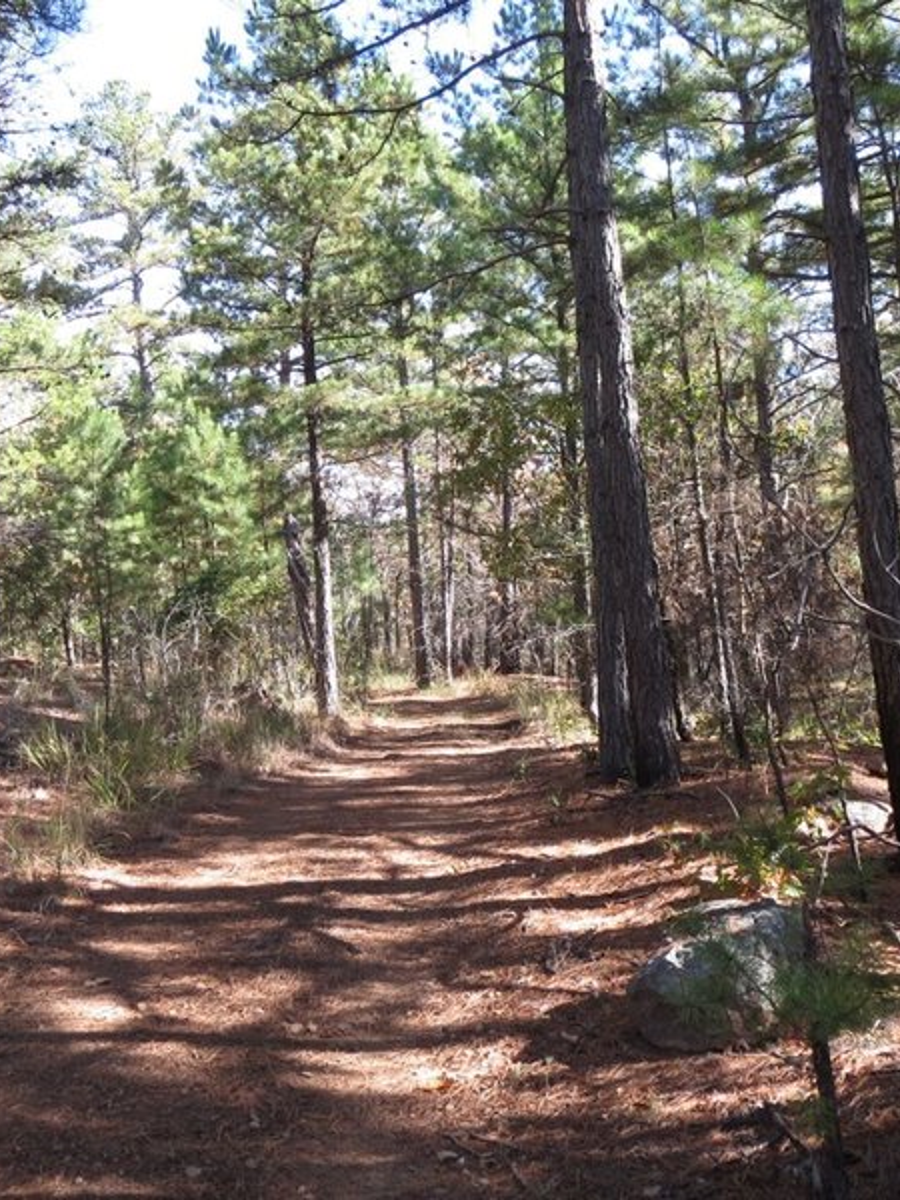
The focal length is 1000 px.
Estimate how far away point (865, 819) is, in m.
6.039
